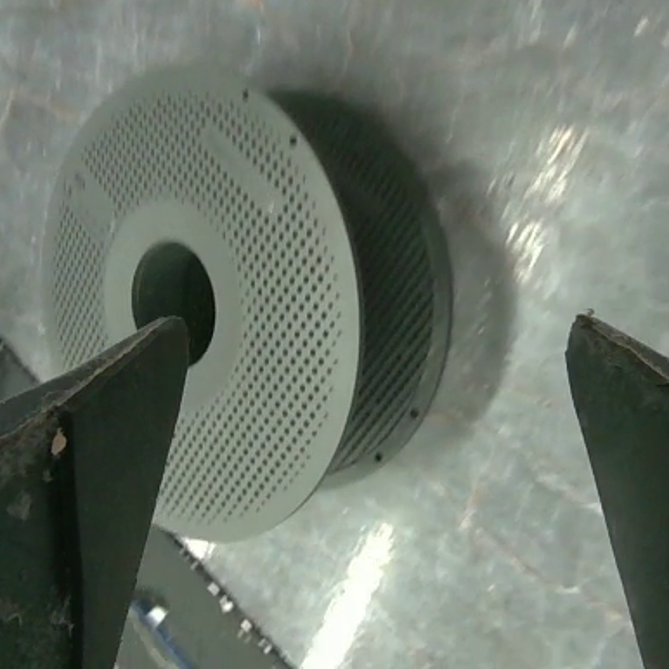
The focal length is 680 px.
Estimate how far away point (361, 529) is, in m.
0.318
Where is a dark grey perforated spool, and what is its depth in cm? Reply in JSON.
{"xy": [288, 227], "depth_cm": 24.7}
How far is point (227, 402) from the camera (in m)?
0.267
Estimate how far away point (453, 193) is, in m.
0.282
